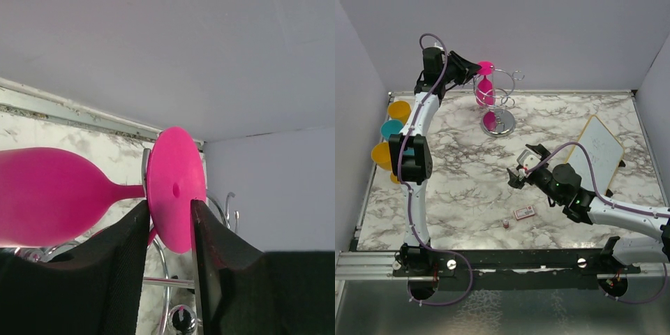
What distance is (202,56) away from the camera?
0.30m

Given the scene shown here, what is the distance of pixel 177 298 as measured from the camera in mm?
634

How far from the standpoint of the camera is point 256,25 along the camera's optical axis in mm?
246

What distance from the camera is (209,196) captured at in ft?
2.80

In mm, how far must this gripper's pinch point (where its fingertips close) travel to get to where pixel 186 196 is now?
25

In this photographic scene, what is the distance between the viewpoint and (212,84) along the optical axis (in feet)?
1.29

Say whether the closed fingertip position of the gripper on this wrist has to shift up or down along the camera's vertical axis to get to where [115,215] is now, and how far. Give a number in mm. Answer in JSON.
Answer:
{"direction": "down", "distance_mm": 63}

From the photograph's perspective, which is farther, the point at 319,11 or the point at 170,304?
the point at 170,304

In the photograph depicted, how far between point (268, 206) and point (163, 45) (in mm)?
665

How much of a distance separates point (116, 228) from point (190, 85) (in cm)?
32.9

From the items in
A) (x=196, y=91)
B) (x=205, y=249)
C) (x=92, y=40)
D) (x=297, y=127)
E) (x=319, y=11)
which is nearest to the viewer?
(x=205, y=249)

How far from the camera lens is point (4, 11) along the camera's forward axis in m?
0.22

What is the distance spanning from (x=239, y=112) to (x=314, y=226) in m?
0.44

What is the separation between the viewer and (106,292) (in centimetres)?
6.1

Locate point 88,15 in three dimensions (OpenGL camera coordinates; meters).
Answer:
(-0.063, 0.123, -0.225)

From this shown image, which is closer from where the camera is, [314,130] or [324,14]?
[324,14]

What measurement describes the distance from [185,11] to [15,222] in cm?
20.4

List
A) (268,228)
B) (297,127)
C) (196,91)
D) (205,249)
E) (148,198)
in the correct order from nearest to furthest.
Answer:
1. (205,249)
2. (148,198)
3. (196,91)
4. (297,127)
5. (268,228)

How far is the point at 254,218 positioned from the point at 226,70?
0.60 metres

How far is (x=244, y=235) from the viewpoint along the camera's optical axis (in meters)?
0.85

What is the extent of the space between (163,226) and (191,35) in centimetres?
19.9

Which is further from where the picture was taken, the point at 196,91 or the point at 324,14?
the point at 196,91

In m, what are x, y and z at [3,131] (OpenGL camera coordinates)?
(-0.187, 0.041, -0.321)

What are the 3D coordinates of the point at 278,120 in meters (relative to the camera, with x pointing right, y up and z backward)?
(0.268, 0.114, -0.647)

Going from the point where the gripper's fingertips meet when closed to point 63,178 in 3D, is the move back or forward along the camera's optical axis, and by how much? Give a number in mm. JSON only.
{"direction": "forward", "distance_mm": 35}

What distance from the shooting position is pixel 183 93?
42.5cm

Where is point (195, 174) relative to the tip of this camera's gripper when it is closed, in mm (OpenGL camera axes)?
(18, 16, -36)
